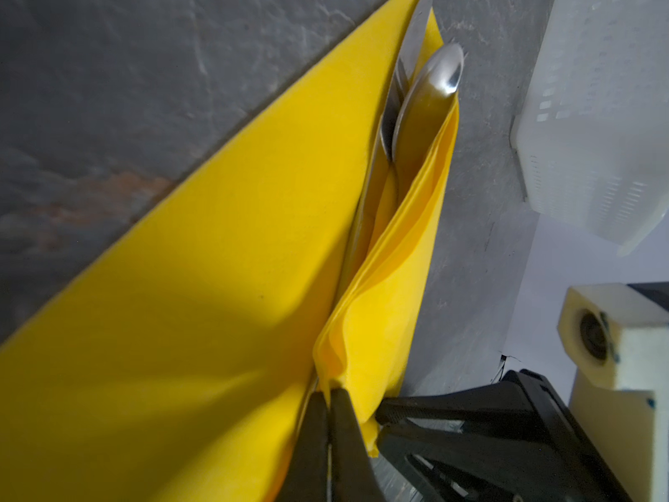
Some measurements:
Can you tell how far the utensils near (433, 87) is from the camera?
That's 110 mm.
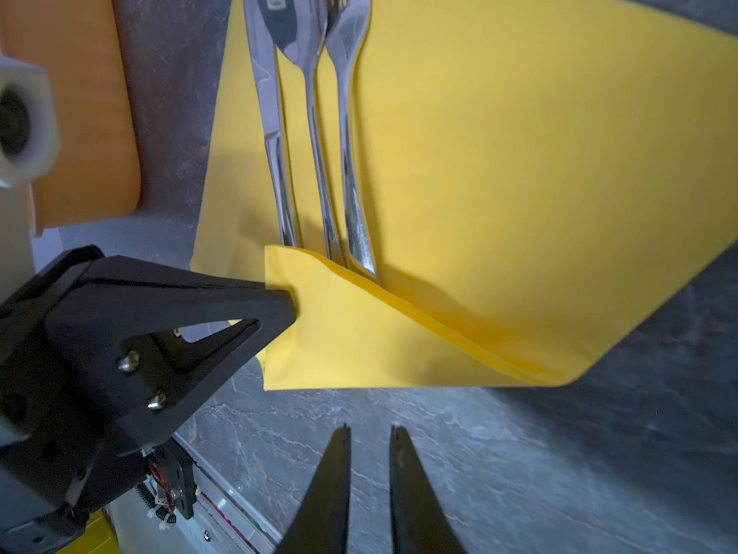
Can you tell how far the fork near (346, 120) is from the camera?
That's 118 mm.
